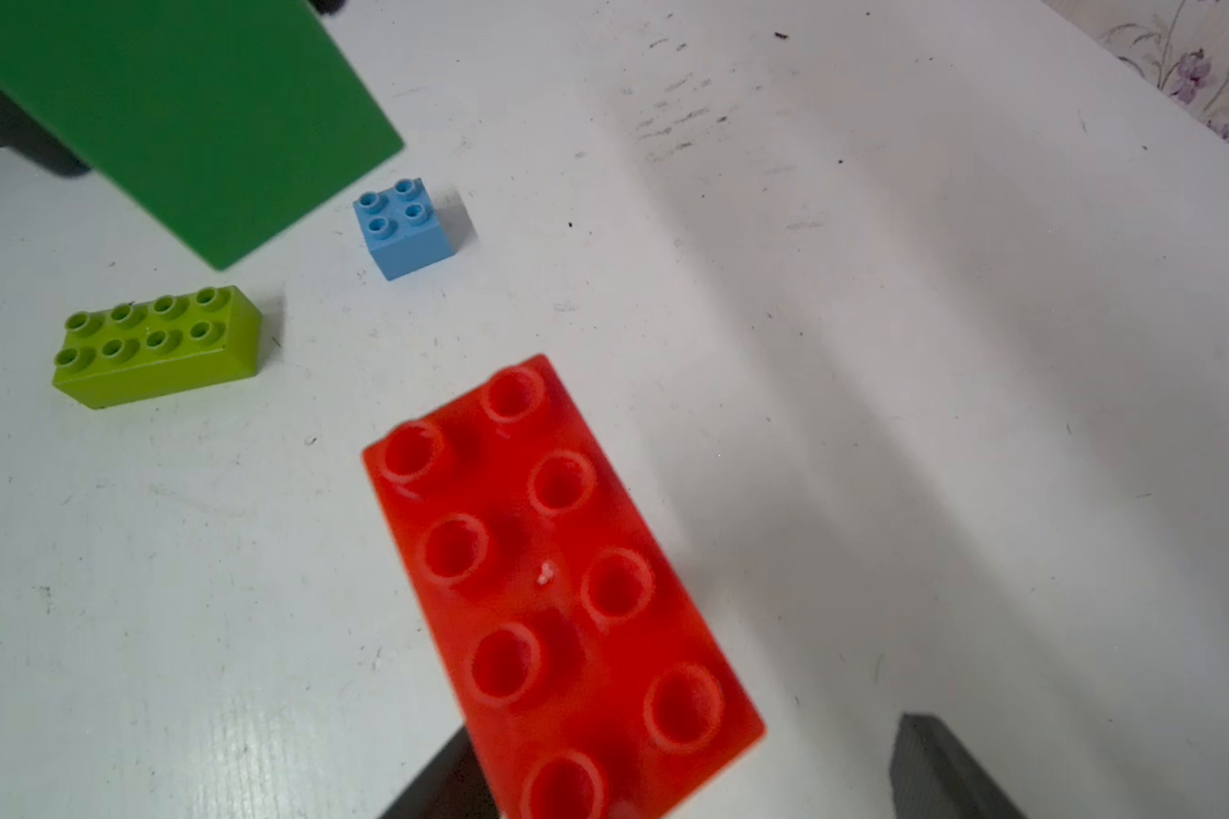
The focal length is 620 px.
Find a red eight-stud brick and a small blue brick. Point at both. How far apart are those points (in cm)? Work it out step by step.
Red eight-stud brick: pixel (556, 597), depth ~ 8.3 cm
Small blue brick: pixel (403, 227), depth ~ 27.3 cm
Difference in the image plane ~ 14.5 cm
Depth difference = 27.3 - 8.3 = 19.0 cm
Total distance = sqrt(difference in the image plane**2 + depth difference**2) = sqrt(14.5**2 + 19.0**2) = 23.9 cm
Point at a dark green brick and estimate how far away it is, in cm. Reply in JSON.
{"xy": [135, 51], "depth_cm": 6.8}
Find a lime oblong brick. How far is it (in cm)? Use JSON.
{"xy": [156, 346], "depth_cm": 23.9}
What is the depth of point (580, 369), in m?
0.261
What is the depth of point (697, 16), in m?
0.381
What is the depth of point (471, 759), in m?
0.086
